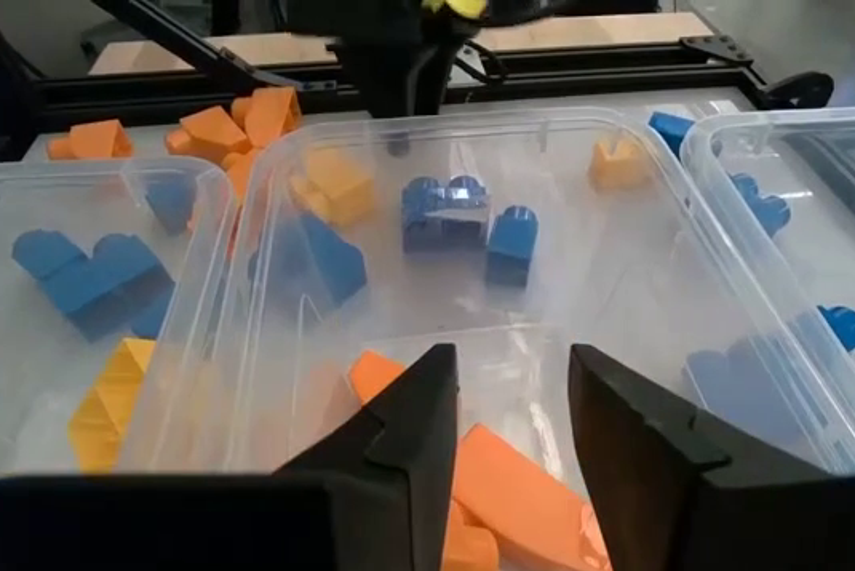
If someone pokes the left side of the blue block at 45,250 from the camera's perspective, does it slide farther or closer with respect to the open-ended orange block at 210,136? Return JSON. Answer: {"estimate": "closer"}
Which direction should a lid resting on the blue block at 45,250 be shifted in the image to cover the open-ended orange block at 210,136 instead, left or right? Return JSON. Answer: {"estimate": "right"}
Should the camera swing right or left to bring the yellow block at 99,421 toward the centre of the view? Return JSON. Answer: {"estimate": "left"}
If you kept only the pixel columns with index above width / 2, would the yellow block at 99,421 still be visible? Return JSON. Answer: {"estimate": "no"}
Suppose the yellow block at 99,421 were placed in the open-ended orange block at 210,136's spot. Would it appear larger in the camera image than it does now? Return JSON. Answer: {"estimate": "no"}
